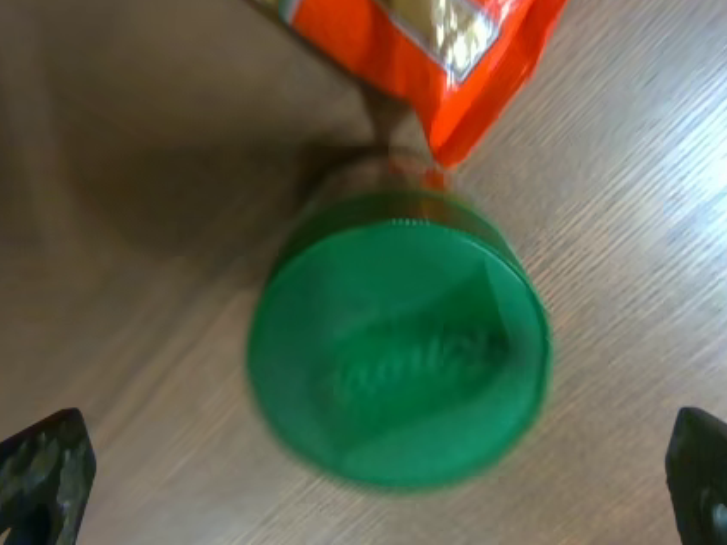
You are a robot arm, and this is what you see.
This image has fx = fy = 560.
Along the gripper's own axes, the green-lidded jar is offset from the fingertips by 0.1 inches right, 0.0 inches up and 1.0 inches forward.
